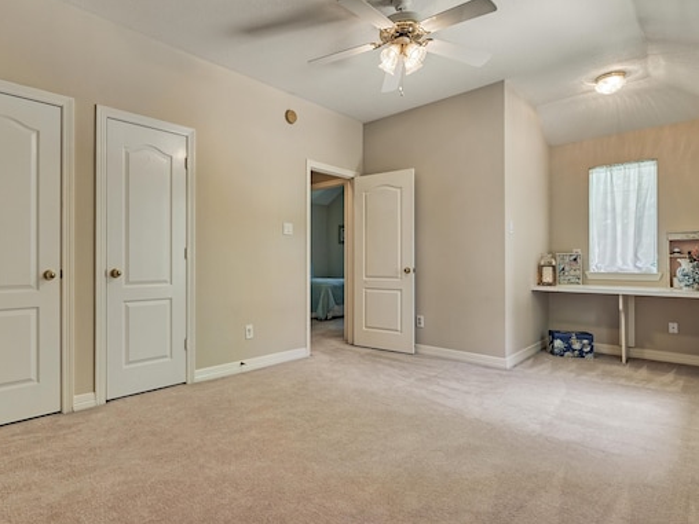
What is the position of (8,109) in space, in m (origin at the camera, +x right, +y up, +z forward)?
(-2.09, 0.94, 2.42)

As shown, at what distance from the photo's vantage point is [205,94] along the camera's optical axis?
138 inches

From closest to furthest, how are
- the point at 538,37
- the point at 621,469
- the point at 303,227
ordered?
1. the point at 621,469
2. the point at 538,37
3. the point at 303,227

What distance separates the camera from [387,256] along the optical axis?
15.6 ft

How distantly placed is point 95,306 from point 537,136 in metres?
4.69

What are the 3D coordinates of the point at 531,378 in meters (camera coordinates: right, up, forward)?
(1.55, -1.01, 3.79)

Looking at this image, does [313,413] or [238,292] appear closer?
[313,413]

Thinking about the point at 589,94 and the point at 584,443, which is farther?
the point at 589,94

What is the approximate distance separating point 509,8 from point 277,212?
2.47 m

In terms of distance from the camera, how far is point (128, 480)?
1.87 meters

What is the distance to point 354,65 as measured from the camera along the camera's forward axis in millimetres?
3614

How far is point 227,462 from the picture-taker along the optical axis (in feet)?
6.80

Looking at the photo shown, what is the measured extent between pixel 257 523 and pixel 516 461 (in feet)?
4.34

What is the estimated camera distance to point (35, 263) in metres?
2.54

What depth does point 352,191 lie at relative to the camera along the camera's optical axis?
5.06 meters

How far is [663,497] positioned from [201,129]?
369 cm

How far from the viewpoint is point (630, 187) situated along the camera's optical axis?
476cm

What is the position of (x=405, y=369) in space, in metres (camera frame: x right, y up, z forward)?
(0.50, -0.99, 3.97)

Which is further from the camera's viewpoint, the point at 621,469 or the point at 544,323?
the point at 544,323

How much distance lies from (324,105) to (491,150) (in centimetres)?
179

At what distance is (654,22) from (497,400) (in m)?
2.84

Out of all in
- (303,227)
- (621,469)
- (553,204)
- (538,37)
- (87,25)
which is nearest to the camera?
(621,469)

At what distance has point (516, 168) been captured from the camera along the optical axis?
14.3 ft
